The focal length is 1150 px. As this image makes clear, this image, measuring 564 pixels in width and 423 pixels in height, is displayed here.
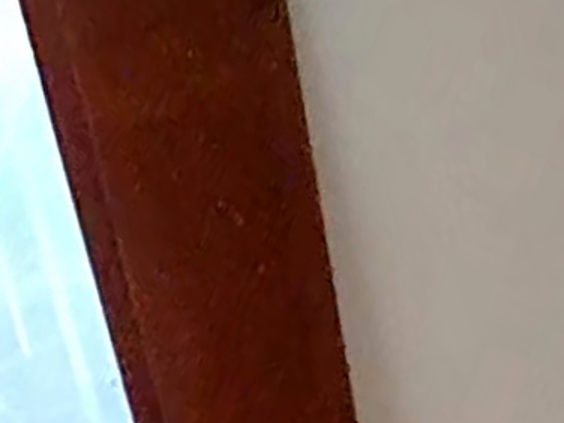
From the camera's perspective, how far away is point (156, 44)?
0.699 meters

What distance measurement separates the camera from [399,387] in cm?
95.9

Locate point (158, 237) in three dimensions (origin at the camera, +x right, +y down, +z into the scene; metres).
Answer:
(-0.079, 0.017, 0.759)

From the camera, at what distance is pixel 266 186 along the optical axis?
73.3 cm

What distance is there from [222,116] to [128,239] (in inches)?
4.43

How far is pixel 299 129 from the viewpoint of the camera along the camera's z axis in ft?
2.396

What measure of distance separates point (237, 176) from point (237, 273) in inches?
2.65

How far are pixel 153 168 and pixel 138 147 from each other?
0.052 feet

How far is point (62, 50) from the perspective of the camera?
0.718 meters

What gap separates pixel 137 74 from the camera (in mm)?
707

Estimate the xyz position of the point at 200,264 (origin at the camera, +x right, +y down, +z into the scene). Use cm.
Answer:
(-5.3, 3.5, 76.0)

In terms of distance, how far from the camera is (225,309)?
77.1 cm

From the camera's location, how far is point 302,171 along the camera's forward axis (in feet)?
2.415

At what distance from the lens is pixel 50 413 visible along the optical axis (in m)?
1.335

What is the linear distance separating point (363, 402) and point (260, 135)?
1.165ft

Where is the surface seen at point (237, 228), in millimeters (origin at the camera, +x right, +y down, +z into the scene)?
(-28, 11, 741)
